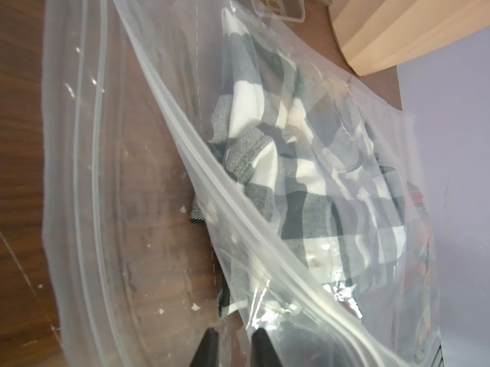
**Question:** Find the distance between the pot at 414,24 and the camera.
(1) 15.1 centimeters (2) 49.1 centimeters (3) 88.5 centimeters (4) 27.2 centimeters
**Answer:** (4)

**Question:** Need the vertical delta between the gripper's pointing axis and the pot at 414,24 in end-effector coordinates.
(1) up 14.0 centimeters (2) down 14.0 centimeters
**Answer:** (1)

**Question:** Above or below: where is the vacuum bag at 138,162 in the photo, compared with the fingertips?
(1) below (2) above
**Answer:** (2)

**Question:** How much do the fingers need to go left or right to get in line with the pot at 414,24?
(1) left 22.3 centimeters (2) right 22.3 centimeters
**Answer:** (2)

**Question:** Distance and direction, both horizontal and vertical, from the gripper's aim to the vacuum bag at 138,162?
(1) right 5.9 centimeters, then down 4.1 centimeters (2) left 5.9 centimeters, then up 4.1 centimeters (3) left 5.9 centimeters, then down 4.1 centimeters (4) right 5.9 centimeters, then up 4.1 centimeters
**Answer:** (2)

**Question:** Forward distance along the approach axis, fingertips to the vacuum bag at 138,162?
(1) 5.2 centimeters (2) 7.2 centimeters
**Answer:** (2)

